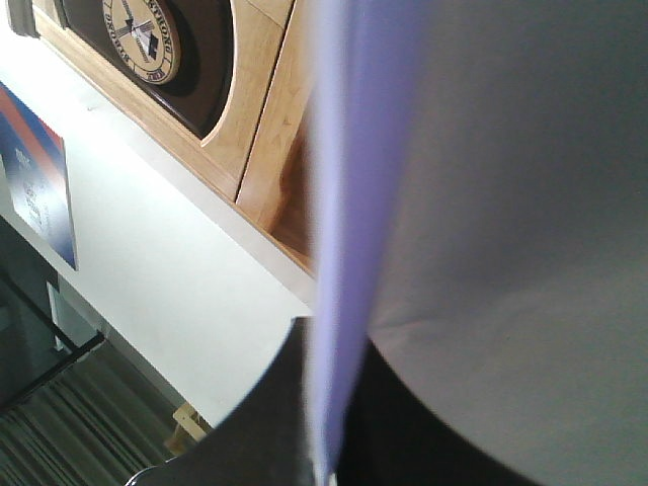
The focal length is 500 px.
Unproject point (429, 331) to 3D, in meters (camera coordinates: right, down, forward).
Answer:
(0.101, 0.100, 0.500)

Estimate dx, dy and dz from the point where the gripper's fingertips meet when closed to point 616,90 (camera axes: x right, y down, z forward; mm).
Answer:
(162, -110, 164)

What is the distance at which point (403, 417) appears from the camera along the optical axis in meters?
0.076

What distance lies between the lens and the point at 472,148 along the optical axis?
35.1 centimetres

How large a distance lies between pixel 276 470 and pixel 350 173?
17.0 cm

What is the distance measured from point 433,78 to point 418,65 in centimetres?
1.7

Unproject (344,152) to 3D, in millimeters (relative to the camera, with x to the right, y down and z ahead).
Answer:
(8, -38, 238)

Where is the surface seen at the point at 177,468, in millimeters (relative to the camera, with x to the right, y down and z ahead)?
(-18, 29, 61)

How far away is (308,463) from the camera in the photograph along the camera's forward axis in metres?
0.063

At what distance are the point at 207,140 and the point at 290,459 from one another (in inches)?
33.76

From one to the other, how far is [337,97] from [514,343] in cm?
29.1

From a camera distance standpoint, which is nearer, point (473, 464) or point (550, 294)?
point (473, 464)

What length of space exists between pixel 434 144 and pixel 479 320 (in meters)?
0.186

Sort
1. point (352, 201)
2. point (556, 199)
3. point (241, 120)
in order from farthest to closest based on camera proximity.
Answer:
point (241, 120), point (556, 199), point (352, 201)

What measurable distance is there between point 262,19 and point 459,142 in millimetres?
408

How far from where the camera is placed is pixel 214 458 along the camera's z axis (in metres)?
0.064

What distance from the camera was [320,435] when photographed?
0.086 metres

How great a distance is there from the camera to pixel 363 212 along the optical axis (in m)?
0.236

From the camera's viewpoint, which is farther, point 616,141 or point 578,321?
point 578,321

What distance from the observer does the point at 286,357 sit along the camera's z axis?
0.094 meters

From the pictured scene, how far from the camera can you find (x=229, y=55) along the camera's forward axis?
715 mm

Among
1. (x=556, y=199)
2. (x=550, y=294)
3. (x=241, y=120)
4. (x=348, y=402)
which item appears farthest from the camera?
(x=241, y=120)

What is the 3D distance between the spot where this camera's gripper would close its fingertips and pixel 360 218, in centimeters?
12.3

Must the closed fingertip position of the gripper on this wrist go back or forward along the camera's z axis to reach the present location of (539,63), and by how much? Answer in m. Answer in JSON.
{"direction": "forward", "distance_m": 0.178}

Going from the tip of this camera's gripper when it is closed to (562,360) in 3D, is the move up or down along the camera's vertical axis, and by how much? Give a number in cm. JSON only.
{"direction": "down", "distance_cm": 8.2}

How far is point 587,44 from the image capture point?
0.927 ft

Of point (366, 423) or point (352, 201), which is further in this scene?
point (352, 201)
